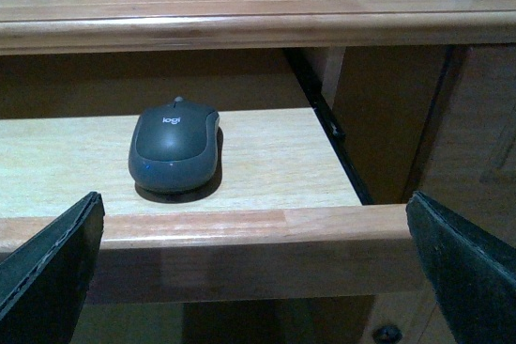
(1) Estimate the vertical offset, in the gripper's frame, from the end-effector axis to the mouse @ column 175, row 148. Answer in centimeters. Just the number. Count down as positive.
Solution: +5.7
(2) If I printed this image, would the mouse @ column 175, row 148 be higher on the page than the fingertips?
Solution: yes
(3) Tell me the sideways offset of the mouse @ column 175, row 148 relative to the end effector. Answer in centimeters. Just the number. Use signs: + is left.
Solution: +3.6
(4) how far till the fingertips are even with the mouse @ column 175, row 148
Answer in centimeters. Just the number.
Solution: 11.2
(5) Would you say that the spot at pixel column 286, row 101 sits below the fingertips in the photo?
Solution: no
